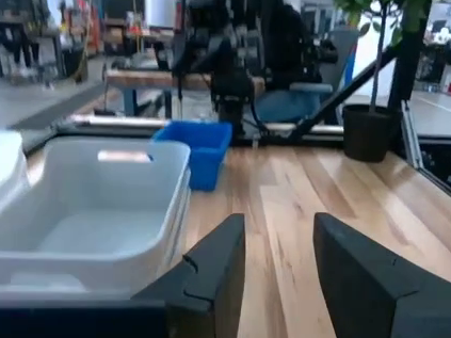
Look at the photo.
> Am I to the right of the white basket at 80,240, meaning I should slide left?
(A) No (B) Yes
B
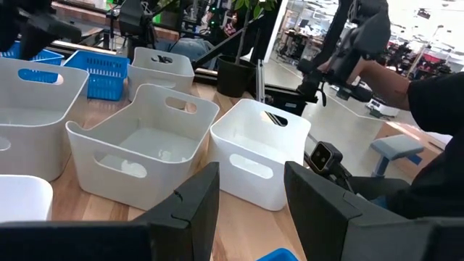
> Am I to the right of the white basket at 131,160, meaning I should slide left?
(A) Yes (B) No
A
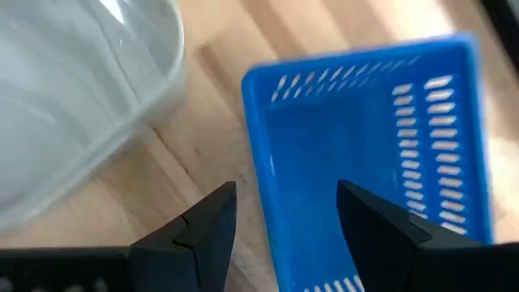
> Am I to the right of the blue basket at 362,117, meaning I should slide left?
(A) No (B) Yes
A
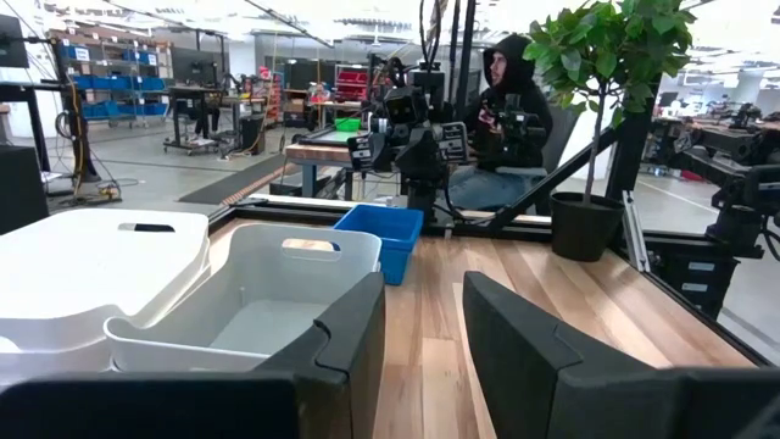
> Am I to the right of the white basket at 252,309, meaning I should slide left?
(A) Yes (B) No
A
